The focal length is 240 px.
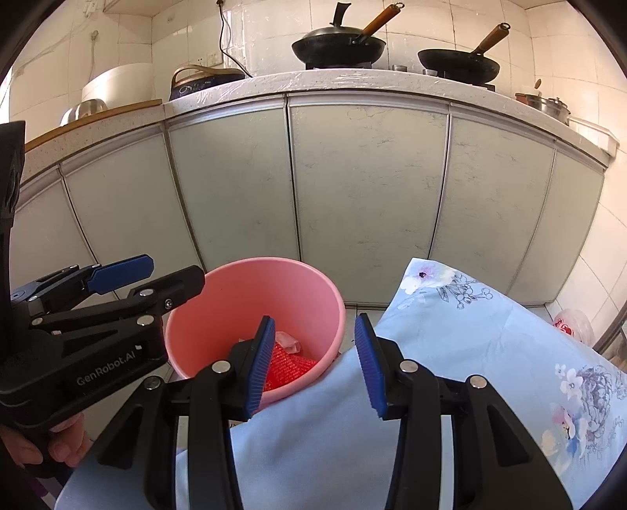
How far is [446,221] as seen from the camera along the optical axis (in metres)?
0.60

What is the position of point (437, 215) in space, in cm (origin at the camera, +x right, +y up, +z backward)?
(33.6, 11.9, -59.4)

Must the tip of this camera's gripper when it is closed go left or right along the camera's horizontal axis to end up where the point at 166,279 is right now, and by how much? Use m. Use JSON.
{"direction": "left", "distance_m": 0.080}

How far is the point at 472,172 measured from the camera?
1.651 ft

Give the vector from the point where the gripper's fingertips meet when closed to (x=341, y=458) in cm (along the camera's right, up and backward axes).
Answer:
(2.1, -12.7, -1.8)

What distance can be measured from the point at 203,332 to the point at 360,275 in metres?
0.54

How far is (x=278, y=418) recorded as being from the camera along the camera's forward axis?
0.17m

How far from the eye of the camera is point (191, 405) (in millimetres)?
55

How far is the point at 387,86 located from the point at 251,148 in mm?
366

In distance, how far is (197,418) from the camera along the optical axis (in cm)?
5.0

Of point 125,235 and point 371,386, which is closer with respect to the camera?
point 371,386

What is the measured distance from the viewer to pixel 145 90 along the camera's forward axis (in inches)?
22.26

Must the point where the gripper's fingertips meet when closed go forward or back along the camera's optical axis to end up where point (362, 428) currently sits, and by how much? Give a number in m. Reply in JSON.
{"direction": "forward", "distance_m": 0.040}

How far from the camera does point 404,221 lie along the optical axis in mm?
622

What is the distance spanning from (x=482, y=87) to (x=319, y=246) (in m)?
0.81

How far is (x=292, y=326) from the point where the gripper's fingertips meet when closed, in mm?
290

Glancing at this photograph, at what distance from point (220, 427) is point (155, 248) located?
0.69 meters

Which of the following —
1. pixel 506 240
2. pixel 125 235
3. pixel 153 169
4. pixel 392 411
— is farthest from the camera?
pixel 506 240

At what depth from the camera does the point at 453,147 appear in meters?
0.48

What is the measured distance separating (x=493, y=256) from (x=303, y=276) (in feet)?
2.19

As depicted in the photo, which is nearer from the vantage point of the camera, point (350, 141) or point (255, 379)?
point (255, 379)

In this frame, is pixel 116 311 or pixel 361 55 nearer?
pixel 116 311

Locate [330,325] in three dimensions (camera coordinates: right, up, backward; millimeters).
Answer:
(21, -86, -308)

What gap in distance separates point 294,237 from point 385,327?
0.49 meters

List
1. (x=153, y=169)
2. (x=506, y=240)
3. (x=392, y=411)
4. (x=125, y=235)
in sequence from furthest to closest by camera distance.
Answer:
(x=506, y=240), (x=153, y=169), (x=125, y=235), (x=392, y=411)

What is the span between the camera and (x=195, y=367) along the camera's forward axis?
0.846 feet

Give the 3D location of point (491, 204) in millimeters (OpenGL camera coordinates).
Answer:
(501, 154, -538)
